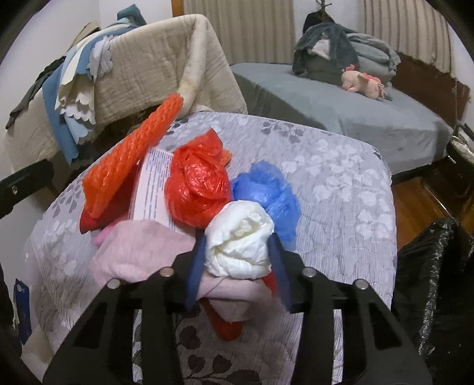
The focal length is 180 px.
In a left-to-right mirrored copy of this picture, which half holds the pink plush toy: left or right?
Left

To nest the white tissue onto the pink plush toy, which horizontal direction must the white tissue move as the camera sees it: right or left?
Right

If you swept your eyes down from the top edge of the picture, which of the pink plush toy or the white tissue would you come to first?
The pink plush toy

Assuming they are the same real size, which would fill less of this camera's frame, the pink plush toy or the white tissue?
The pink plush toy

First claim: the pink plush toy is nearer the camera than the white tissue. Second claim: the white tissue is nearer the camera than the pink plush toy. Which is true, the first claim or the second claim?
The second claim

